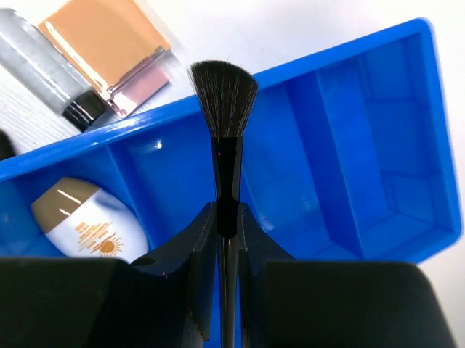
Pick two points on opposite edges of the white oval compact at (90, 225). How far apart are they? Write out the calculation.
True size ≈ 5.7 cm
Endpoints: (64, 252), (117, 199)
Size in the image = √((117 − 64)² + (252 − 199)²) = 75 px
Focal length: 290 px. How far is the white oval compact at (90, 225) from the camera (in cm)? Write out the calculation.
Distance from the camera = focal length × true size ÷ size in the image = 290 × 5.7 ÷ 75 = 22.0 cm
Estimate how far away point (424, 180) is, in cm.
26.8
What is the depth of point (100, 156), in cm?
23.9
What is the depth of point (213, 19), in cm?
25.0
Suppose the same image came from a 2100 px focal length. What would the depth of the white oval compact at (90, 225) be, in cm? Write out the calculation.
Distance from the camera = focal length × true size ÷ size in the image = 2100 × 5.7 ÷ 75 = 159.6 cm
